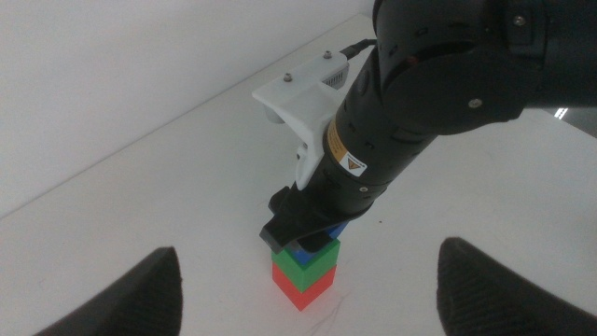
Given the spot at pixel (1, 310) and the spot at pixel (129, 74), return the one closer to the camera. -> The spot at pixel (1, 310)
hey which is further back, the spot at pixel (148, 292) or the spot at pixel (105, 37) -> The spot at pixel (105, 37)
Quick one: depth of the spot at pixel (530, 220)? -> About 22.4 in
